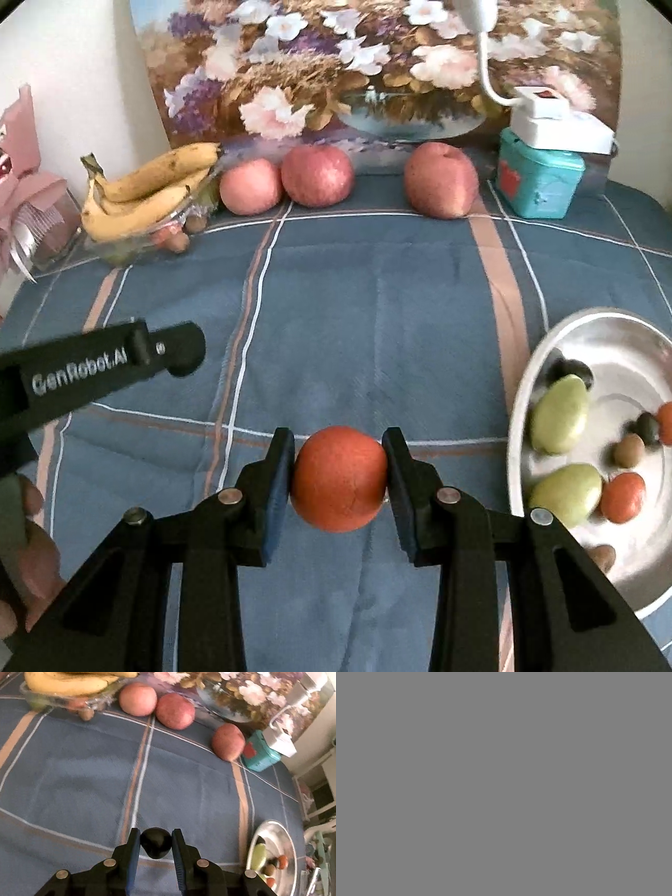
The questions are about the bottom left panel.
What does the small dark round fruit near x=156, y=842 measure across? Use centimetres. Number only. 2.4
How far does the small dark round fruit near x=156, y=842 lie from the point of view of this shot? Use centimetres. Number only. 11.4
